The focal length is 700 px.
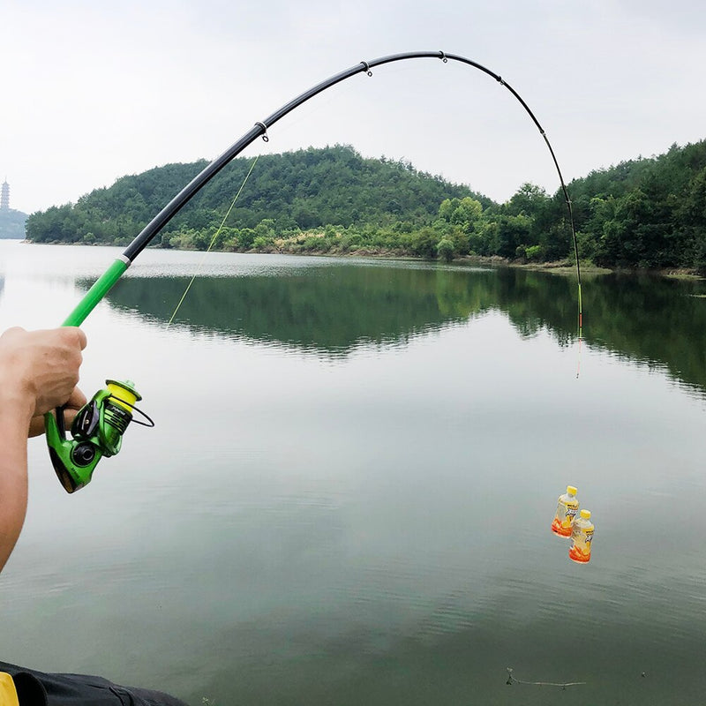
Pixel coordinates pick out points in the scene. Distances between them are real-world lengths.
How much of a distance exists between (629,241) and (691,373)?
3775 centimetres

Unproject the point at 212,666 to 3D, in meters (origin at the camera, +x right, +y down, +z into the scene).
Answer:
(-0.73, 1.62, 3.62)

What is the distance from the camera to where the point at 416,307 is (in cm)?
2364

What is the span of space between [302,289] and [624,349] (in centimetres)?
1518

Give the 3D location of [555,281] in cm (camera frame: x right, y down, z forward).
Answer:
(1110, -389, 3834)

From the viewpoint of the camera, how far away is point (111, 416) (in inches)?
68.0

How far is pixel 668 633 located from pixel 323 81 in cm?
371

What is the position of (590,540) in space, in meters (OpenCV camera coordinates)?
(1.72, 1.35, 5.05)

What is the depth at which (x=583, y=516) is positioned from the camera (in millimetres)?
4938

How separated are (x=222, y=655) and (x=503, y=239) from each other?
61.6 meters

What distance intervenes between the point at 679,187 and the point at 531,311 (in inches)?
1243

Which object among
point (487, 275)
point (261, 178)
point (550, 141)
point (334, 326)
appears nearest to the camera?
point (550, 141)

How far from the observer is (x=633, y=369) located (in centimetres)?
1295

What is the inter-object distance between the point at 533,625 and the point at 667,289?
32036mm

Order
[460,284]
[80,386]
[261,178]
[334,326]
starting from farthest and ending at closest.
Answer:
[261,178] → [460,284] → [334,326] → [80,386]

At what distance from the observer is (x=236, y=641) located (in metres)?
3.81

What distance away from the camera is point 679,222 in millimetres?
44250

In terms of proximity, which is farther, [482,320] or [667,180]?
[667,180]

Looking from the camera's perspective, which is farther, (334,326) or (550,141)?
(334,326)

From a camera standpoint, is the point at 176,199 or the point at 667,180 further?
the point at 667,180

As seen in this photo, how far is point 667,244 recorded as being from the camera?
46.1 metres

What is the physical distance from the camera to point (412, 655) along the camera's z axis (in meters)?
3.75

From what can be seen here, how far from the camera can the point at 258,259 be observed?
6444 cm
